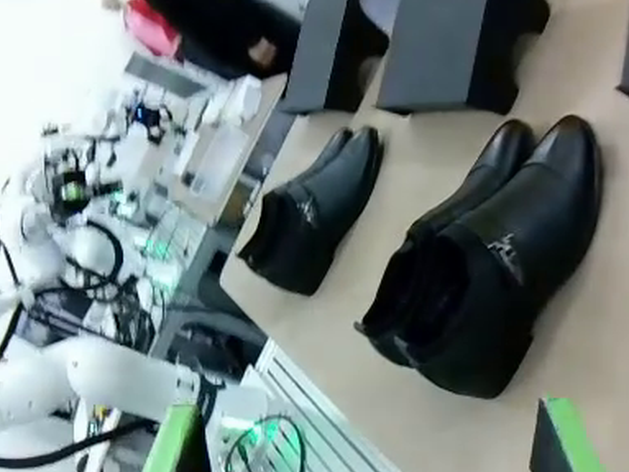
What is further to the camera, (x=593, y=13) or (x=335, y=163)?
(x=335, y=163)

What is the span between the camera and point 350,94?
3.353 feet

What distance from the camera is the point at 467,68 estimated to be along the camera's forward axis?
62.5cm

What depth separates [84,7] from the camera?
442.7 cm

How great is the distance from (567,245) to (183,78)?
2.399m

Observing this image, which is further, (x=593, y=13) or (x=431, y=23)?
(x=431, y=23)

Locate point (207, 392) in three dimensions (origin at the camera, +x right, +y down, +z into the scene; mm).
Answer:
(-203, 292, 1089)

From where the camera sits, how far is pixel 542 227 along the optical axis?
463mm

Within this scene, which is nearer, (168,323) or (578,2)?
(578,2)

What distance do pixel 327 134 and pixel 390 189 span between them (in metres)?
0.308

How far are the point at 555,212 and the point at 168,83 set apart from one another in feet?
7.811

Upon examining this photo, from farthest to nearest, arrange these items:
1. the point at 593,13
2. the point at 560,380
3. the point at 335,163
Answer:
the point at 335,163
the point at 593,13
the point at 560,380

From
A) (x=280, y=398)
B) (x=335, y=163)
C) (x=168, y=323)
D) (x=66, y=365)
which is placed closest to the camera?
(x=335, y=163)

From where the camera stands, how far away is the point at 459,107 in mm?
662

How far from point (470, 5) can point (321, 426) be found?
0.687 meters

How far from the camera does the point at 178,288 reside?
2.147 m

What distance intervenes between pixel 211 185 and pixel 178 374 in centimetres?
131.1

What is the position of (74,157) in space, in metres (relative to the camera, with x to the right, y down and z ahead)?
(-0.493, -0.162, 1.153)

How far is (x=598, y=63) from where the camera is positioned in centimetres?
54.6

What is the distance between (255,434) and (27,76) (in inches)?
172.48

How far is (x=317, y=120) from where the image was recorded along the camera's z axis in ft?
3.788

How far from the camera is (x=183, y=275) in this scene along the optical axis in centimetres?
216.4

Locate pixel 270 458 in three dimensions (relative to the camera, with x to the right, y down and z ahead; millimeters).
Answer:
(-85, 408, 1051)
